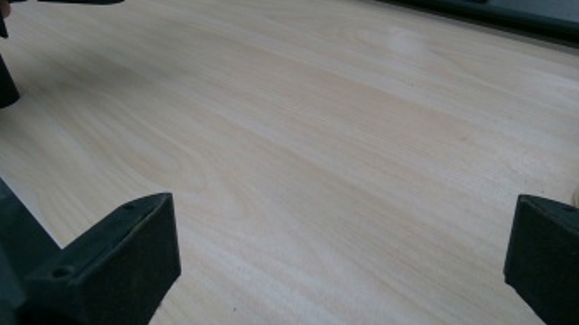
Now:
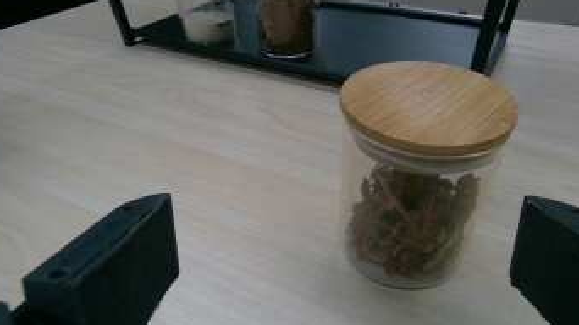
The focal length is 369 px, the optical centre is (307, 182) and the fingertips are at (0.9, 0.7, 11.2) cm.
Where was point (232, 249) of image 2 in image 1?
[435, 201]
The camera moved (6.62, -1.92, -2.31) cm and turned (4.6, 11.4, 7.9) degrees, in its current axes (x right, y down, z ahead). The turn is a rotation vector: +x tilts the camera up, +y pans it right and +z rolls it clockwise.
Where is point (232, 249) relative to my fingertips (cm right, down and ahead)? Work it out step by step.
Match in image 1: (435, 201)
Lens distortion: small
Corrected for the turn = (435, 201) rotated by (-4.6, -11.4, -7.9) degrees = (361, 217)
Disparity in x = 361 - 232 = 129 px
Pixels from centre = 361 - 307 = 54 px
Depth = (focal length * move right - pixels from centre * move ahead) / disparity = (369 * 6.62 - 54 * (-2.31)) / 129 = (2442.78 - (-124.74)) / 129 = 2567.52 / 129 = 19.9 cm
Right of the camera = (x - centre x) * depth / focal length = (232 - 307) * 19.9 / 369 = -4.0 cm
Down from the camera = (y - centre y) * depth / focal length = (249 - 182) * 19.9 / 369 = 3.6 cm
From the fingertips = (right, down, depth) - fingertips = (-4.0, 3.6, 19.9) - (0.9, 0.7, 11.2) = (-4.9, 2.9, 8.7) cm
Between the fingers? no
